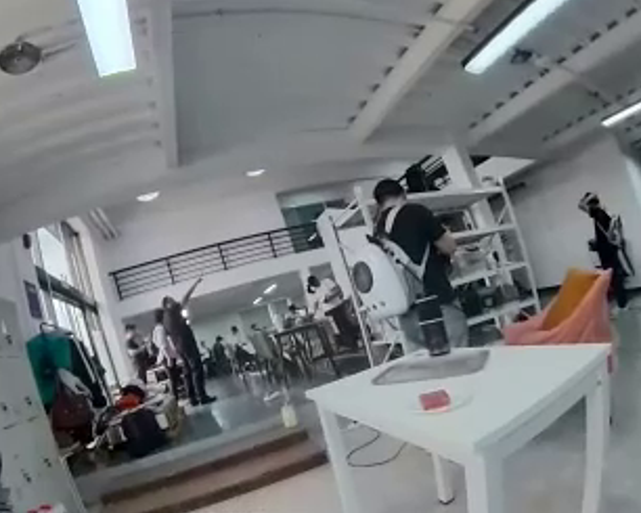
Query: What's farther from the viewpoint: the table at x=516, y=403 or the spot at x=21, y=277?
Result: spot at x=21, y=277
Query: Can you see whether the spot at x=453, y=112 or the spot at x=21, y=153 is farther from the camera?
Result: spot at x=453, y=112
Query: How far away does the spot at x=82, y=147 sit from the point where this was shot in feet? Just the number.
Result: 7.3
Query: Is the camera closer to the spot at x=101, y=432 than to the spot at x=487, y=415? True or false?
Result: false
